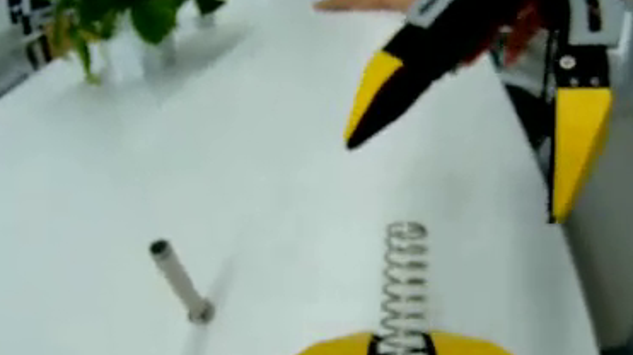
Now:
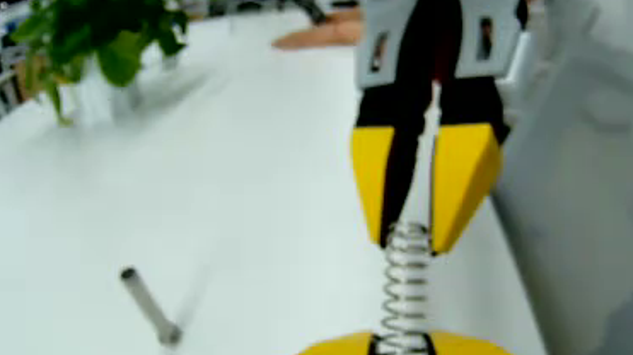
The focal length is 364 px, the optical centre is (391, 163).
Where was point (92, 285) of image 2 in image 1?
[117, 254]
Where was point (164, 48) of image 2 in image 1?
[201, 6]
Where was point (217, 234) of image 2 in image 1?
[255, 203]
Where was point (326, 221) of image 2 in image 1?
[374, 194]
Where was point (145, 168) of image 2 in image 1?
[178, 128]
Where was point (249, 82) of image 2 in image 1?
[290, 44]
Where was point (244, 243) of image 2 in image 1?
[285, 213]
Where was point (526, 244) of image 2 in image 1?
[579, 234]
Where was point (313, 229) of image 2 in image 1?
[359, 202]
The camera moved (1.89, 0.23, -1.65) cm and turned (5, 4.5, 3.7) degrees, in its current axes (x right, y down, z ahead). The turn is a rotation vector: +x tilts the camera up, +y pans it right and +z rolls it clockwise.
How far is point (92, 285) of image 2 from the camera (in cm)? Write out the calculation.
Match in image 1: (117, 254)
Lens distortion: too large to triangulate
Depth: about 19.5 cm
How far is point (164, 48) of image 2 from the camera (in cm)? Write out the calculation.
Match in image 1: (201, 6)
Lens distortion: too large to triangulate
Depth: about 51.4 cm
